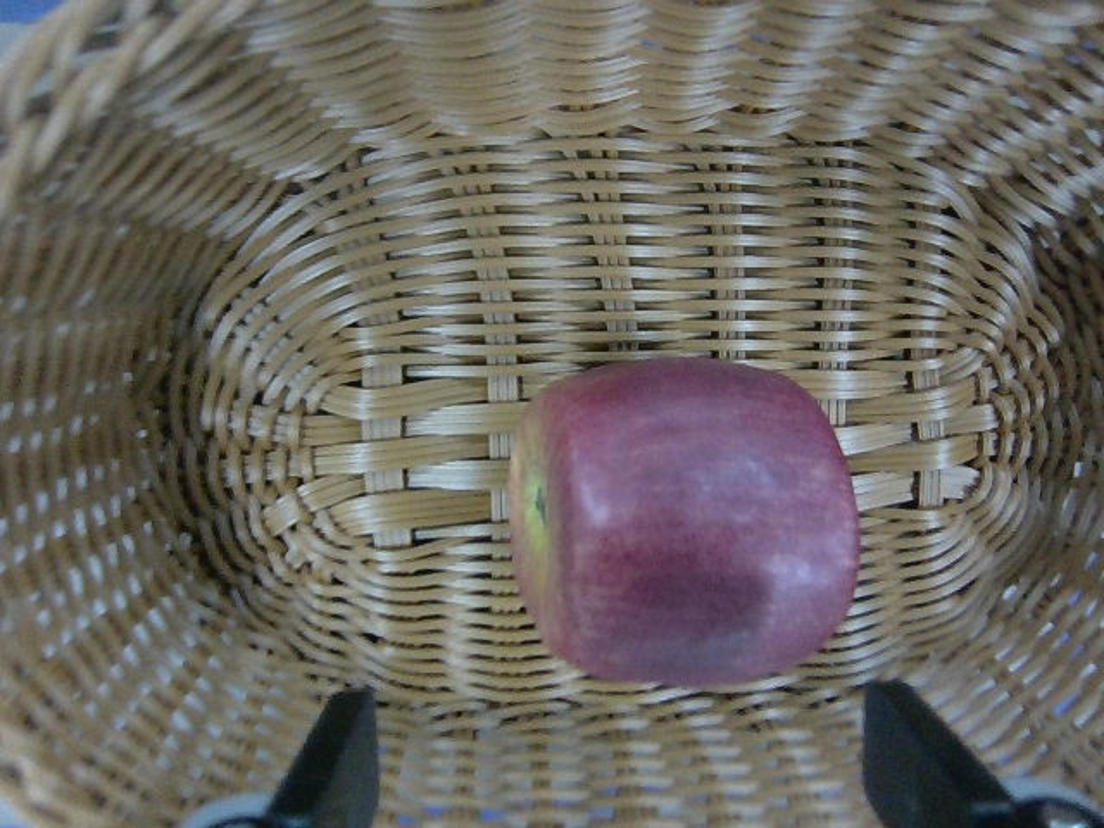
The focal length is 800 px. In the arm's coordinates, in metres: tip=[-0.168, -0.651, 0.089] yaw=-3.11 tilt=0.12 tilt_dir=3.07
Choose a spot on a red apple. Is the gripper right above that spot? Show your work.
Red apple: pixel (683, 516)
Spot straight below the gripper: (605, 680)
Gap right in the picture ~ 0.014 m
Gap up in the picture ~ 0.038 m
Picture right, in the arm's axes = (cos(yaw), sin(yaw)) = (cos(-3.11), sin(-3.11)) = (-1.000, -0.032)
Picture up, in the arm's axes = (-sin(yaw), cos(yaw)) = (0.032, -1.000)
Move = gap right * picture right + gap up * picture up = 0.014 * (-1.000, -0.032) + 0.038 * (0.032, -1.000) = (-0.013, -0.038) m
Target = tip + move = (-0.168, -0.651) + (-0.013, -0.038) = (-0.181, -0.689) m
Length of the move = sqrt((-0.013)**2 + (-0.038)**2) = 0.040 m
Lined up (within 0.02 m)? 0.040 >= 0.02, so no
